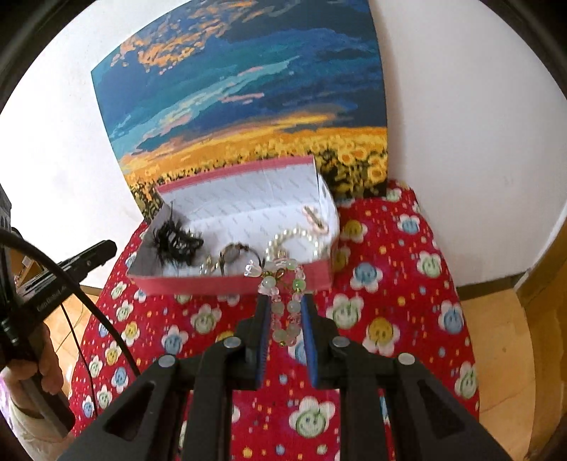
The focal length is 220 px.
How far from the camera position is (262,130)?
282mm

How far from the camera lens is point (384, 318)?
19.7 centimetres

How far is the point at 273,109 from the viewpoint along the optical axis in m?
0.260

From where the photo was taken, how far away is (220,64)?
216 millimetres

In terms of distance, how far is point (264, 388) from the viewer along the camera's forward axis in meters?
0.176

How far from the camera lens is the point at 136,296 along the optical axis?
0.282m

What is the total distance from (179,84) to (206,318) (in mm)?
338

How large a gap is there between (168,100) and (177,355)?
0.365 m

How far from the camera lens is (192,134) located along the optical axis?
0.955 ft

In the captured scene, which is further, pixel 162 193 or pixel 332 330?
pixel 162 193

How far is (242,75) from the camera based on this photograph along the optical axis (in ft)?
0.747

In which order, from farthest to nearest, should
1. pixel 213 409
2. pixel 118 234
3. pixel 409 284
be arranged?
pixel 118 234, pixel 409 284, pixel 213 409

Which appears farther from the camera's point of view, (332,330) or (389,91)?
(389,91)

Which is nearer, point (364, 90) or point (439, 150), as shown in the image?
point (364, 90)

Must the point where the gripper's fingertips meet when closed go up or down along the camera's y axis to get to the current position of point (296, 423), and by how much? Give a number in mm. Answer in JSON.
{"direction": "down", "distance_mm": 121}

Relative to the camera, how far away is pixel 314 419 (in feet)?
0.480

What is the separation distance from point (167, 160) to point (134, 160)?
8.4 centimetres

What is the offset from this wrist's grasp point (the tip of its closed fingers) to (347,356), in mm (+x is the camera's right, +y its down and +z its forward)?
(21, 2, -62)

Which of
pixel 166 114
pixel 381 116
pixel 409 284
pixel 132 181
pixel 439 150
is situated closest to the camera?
pixel 409 284

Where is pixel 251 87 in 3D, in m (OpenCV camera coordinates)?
(-0.046, -0.219, 0.240)

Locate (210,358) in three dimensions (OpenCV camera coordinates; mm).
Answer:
(-26, 39, 66)

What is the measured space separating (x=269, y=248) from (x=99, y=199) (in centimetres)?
57.6

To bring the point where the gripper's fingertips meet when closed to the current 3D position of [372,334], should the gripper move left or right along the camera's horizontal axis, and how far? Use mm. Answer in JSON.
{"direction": "right", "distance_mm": 86}

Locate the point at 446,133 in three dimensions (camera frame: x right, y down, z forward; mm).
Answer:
(290, -201, 268)

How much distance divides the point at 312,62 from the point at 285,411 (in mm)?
396

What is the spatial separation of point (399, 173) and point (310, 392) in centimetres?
37.2

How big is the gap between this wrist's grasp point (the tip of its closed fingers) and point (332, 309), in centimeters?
10.4
